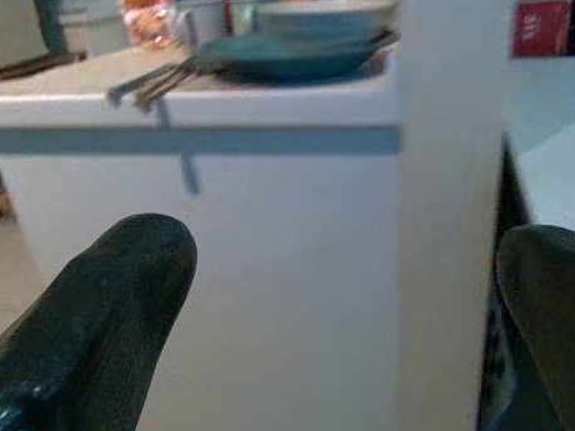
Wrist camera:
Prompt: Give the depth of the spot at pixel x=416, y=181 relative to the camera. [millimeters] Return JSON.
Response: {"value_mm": 508}

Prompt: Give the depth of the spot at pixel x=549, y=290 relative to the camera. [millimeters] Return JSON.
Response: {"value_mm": 87}

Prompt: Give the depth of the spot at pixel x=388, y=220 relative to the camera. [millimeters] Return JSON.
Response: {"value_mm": 544}

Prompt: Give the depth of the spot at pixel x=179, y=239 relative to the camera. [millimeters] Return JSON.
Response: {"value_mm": 96}

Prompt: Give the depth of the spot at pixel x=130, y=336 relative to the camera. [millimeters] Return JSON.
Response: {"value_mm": 75}

